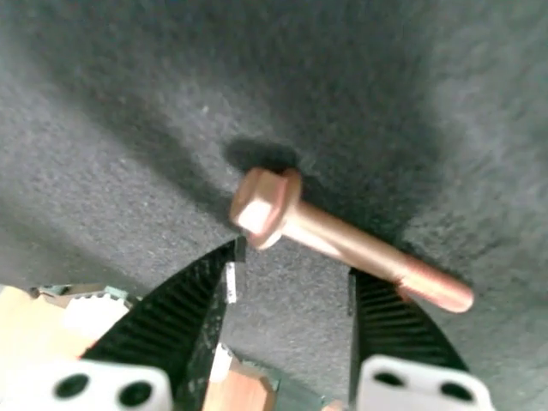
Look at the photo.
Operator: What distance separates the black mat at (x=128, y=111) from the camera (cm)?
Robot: Maybe 11.0 cm.
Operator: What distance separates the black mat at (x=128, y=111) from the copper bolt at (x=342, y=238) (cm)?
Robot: Close to 7.1 cm.
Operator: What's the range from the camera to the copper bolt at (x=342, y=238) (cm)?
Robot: About 11.1 cm.
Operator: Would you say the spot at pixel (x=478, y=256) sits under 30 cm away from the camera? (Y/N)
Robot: Y
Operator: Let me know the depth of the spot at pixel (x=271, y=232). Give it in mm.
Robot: Close to 104 mm.
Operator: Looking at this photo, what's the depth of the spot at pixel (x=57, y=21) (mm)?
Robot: That's 91 mm.
